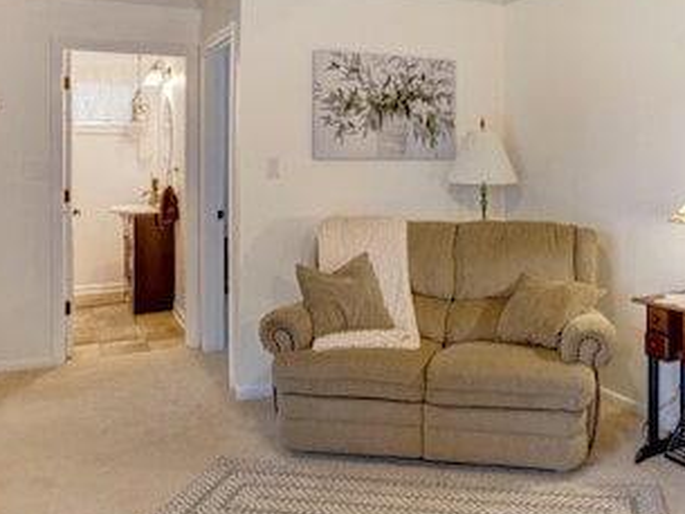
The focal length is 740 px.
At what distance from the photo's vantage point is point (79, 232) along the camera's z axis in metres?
6.90

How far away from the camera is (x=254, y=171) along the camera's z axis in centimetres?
397

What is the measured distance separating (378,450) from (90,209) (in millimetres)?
4678

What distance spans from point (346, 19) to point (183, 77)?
64.5 inches

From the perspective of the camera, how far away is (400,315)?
3.51 meters

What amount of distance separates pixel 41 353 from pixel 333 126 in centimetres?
229

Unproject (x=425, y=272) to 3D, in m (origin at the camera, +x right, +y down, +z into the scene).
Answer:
(0.42, 0.08, 3.66)

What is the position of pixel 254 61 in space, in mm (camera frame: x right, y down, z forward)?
(-434, -1010, 3891)

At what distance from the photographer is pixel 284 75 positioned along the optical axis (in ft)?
13.0

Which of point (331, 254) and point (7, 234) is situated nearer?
point (331, 254)

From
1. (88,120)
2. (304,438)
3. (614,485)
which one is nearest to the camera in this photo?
(614,485)

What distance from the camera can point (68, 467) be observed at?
3325 mm

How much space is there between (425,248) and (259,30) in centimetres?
141

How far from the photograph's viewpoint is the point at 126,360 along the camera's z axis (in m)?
4.96

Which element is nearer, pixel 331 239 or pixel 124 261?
pixel 331 239

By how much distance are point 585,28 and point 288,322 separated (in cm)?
213

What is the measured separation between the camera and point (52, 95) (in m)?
4.77

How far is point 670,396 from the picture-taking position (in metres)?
3.20

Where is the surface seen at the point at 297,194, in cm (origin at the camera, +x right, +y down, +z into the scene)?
(-22, -34, 407)

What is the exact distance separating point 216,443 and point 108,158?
13.7ft

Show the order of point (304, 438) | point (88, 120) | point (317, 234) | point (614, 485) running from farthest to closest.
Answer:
point (88, 120), point (317, 234), point (304, 438), point (614, 485)

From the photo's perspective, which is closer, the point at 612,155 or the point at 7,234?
the point at 612,155

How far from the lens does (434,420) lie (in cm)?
299
